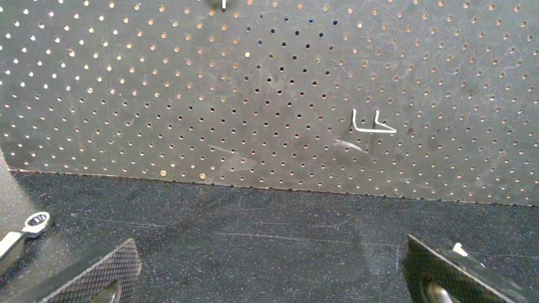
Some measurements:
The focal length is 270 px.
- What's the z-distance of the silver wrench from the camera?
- 29.0 centimeters.
